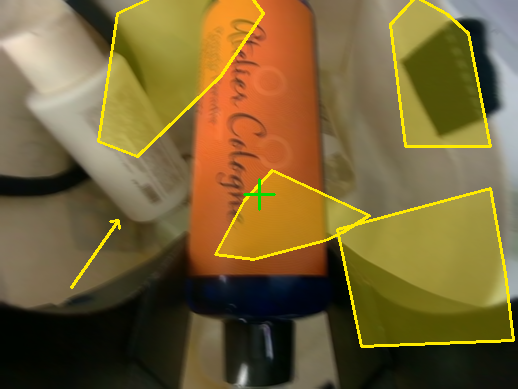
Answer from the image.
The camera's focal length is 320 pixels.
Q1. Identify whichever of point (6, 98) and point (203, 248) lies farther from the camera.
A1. Point (6, 98).

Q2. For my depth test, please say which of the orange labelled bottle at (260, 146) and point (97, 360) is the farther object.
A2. The orange labelled bottle at (260, 146).

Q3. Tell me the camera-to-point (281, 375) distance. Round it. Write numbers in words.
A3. Ten centimetres.

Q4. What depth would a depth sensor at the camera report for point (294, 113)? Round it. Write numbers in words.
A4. Twelve centimetres.

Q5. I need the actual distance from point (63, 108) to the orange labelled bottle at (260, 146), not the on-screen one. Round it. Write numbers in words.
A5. Fifteen centimetres.

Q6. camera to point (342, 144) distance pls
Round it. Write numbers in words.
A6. Twenty-seven centimetres.

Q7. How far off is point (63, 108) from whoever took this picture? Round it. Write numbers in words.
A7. Nineteen centimetres.

